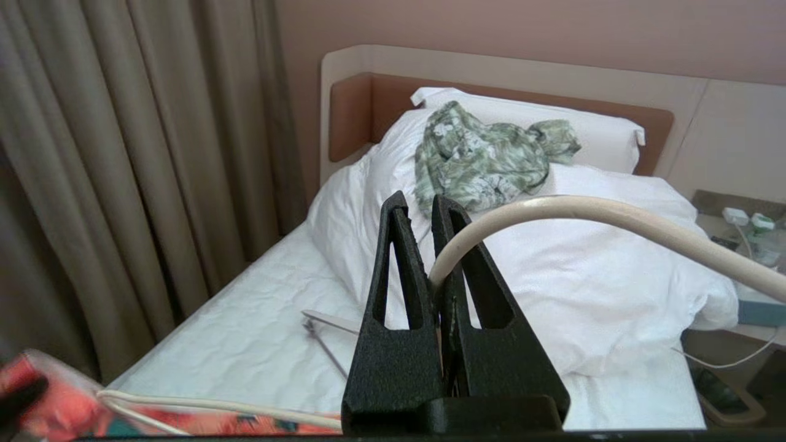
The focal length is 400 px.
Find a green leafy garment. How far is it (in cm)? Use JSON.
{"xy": [481, 161], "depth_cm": 92.6}
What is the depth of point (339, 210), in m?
1.19
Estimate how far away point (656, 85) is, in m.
1.38
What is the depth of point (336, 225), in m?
1.17
